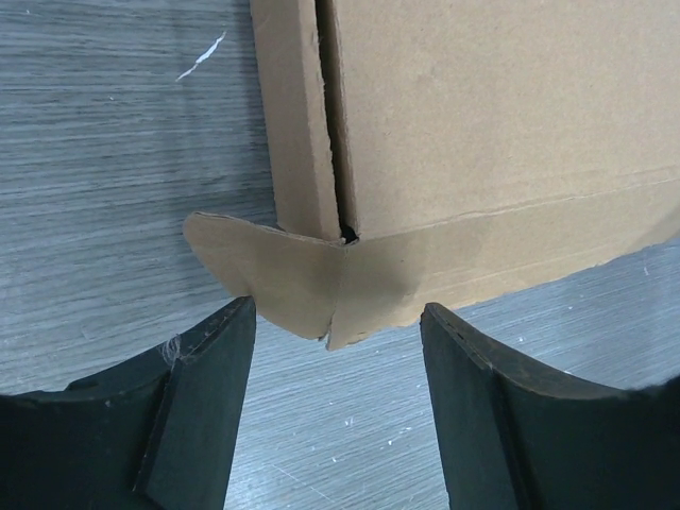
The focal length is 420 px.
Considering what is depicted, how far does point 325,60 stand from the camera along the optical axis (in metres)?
0.119

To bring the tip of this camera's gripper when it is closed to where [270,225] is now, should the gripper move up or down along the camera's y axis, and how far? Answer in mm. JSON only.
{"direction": "up", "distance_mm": 30}

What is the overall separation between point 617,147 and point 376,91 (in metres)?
0.121

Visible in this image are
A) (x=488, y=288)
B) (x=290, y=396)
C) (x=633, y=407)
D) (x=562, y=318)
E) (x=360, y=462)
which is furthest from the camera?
(x=562, y=318)

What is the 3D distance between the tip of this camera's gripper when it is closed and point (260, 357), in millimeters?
62

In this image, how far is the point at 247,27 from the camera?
158 millimetres

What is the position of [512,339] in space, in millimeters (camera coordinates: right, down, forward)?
(107, 51, 257)

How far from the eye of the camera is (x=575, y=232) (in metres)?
0.183

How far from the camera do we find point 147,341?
169mm

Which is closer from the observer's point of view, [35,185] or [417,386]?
[35,185]

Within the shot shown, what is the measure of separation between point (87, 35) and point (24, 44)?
0.061 ft

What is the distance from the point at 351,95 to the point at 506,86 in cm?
6.4

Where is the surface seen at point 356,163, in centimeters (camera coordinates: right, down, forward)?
(0.5, -2.8, 12.3)

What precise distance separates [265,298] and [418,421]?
142 mm

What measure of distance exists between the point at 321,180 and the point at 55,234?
101mm

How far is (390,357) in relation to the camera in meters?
0.221

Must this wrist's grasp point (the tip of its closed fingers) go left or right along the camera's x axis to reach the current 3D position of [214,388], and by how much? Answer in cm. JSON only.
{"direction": "left", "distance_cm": 2.9}

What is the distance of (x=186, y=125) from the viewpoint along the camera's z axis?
0.157 metres

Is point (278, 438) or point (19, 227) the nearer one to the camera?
point (19, 227)

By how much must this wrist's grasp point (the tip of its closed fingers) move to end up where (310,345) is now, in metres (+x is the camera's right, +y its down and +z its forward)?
(-0.012, 0.026, 0.051)

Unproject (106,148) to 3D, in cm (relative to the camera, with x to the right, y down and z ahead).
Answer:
(-8.4, -3.9, 14.9)

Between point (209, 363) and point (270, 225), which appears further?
point (270, 225)

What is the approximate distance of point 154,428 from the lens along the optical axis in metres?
0.071

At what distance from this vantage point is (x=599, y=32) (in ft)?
0.546

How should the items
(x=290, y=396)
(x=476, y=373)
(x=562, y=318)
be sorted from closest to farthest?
(x=476, y=373)
(x=290, y=396)
(x=562, y=318)

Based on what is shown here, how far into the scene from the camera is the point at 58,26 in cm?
13.5

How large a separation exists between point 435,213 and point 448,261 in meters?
0.023
